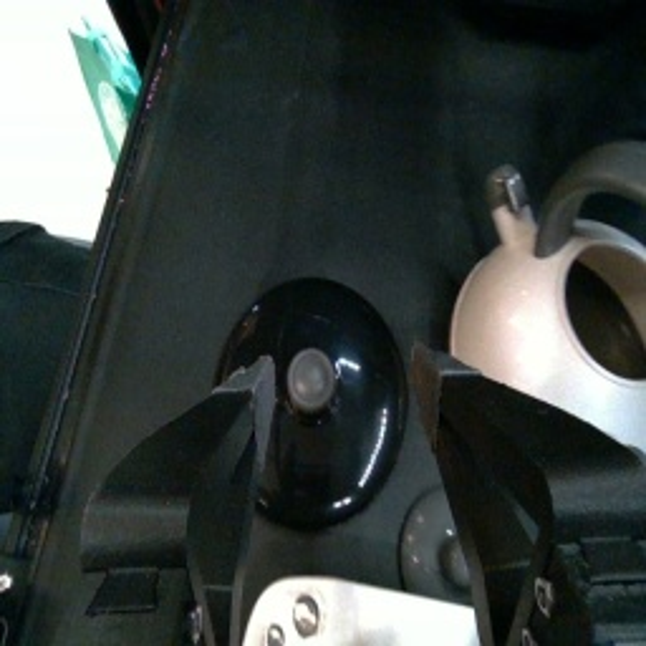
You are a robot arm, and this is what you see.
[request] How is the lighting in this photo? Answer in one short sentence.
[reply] The scene is mostly dim, with a very bright, washed-out area at the upper left.
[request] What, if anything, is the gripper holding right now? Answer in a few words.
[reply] Nothing; its jaws are open
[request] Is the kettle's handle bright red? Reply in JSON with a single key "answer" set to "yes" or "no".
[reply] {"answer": "no"}
[request] How much distance separates the camera from the black lid at pixel (316,427)?
[reply] approx. 236 millimetres
